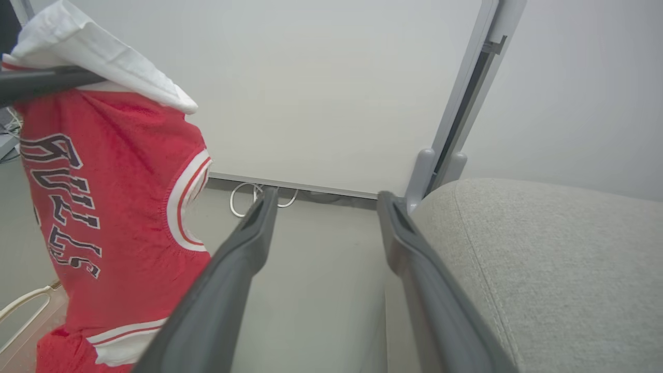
1. Is the spot at (x=590, y=83) nearer than 300 mm to the camera or not?
no
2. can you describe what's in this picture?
a gripper's two dark fingers reach over a grey floor, with a red and white sports jersey held up on the left, a light grey fabric-covered piece of furniture on the right and a white panel behind.
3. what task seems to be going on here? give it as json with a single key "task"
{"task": "handling or moving a piece of clothing"}
4. Given the spot seen at (x=466, y=103) and the jersey seen at (x=114, y=207), return the one farther from the camera.
spot seen at (x=466, y=103)
5. Does the seat seen at (x=544, y=258) appear deeper in the image than the spot at (x=451, y=46)?
no
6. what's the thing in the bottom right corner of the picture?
it's a light grey, fabric-covered piece of furniture that looks like part of a sofa or seat.
7. What distance is the spot at (x=531, y=124) from the camera at? Report lengths in mm. Roughly is fine. Leave out the unit.
568
